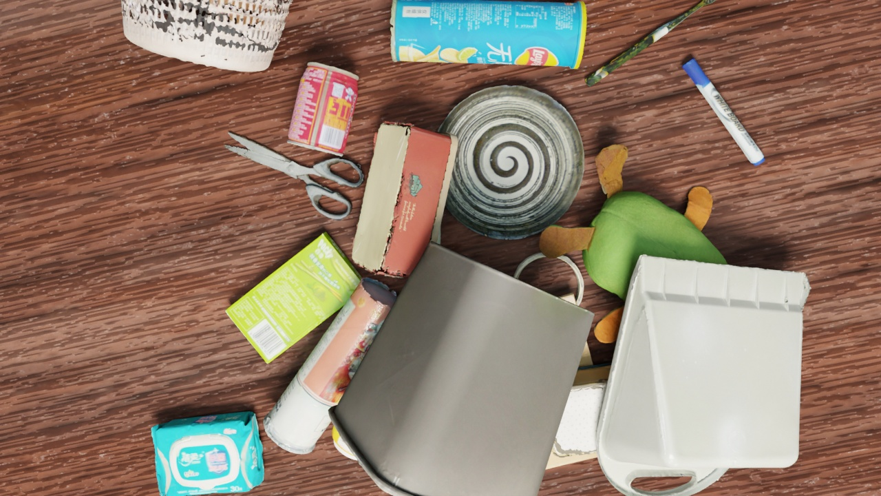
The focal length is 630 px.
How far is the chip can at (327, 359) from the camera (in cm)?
74.6
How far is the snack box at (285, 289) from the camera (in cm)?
77.1
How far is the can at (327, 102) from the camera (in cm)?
72.6
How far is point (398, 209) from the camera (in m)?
0.67
